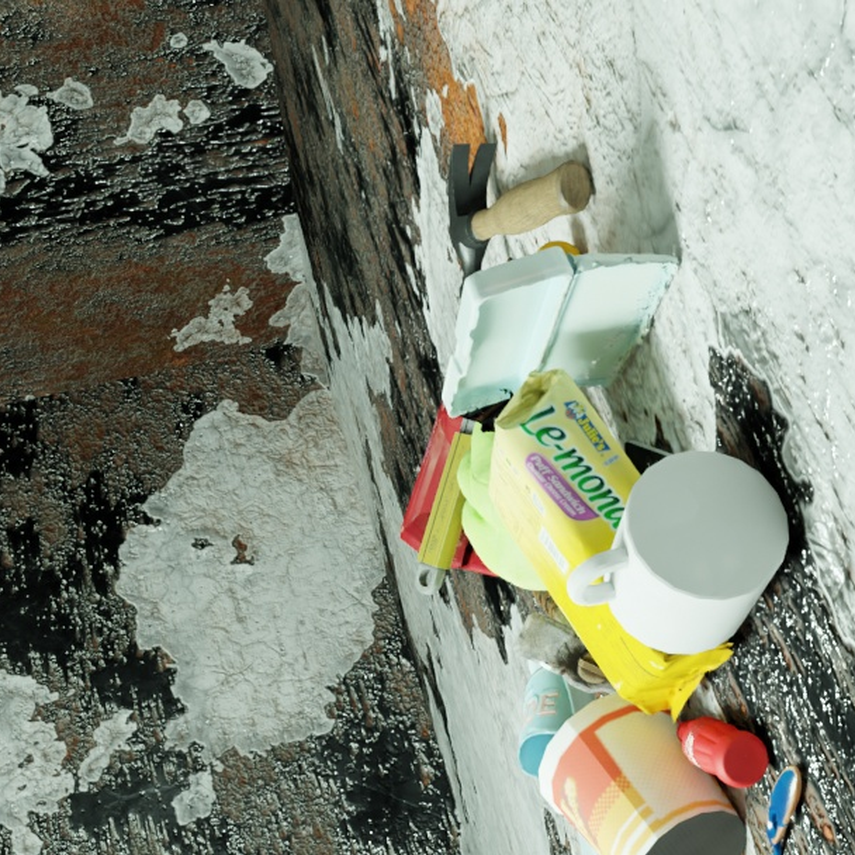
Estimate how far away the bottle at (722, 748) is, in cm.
89.0
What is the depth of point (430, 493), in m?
1.243
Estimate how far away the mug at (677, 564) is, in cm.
74.7
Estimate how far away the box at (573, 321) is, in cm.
85.8
